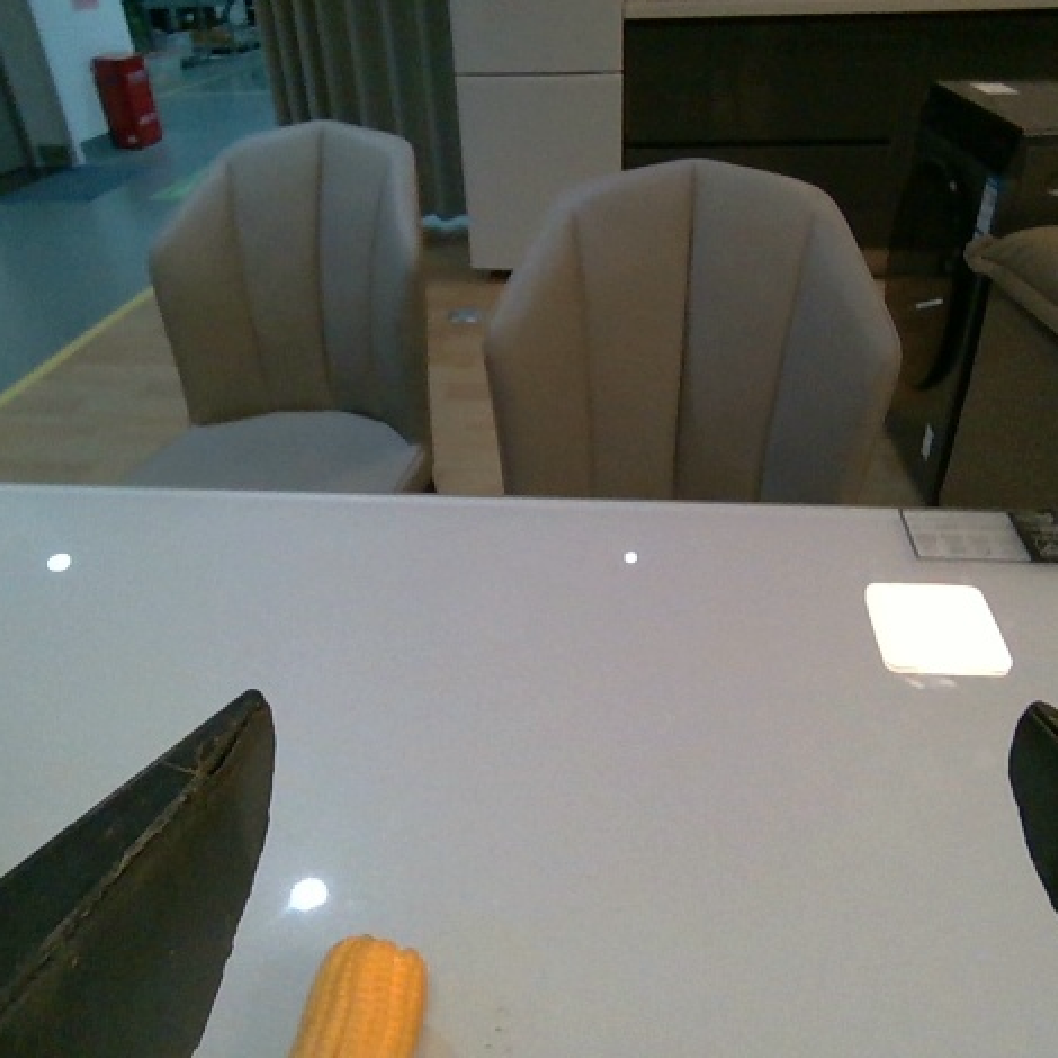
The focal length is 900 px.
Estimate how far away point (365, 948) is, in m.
0.394
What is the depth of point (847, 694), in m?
0.614
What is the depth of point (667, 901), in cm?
47.7
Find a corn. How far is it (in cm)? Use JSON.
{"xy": [361, 1002], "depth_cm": 37.1}
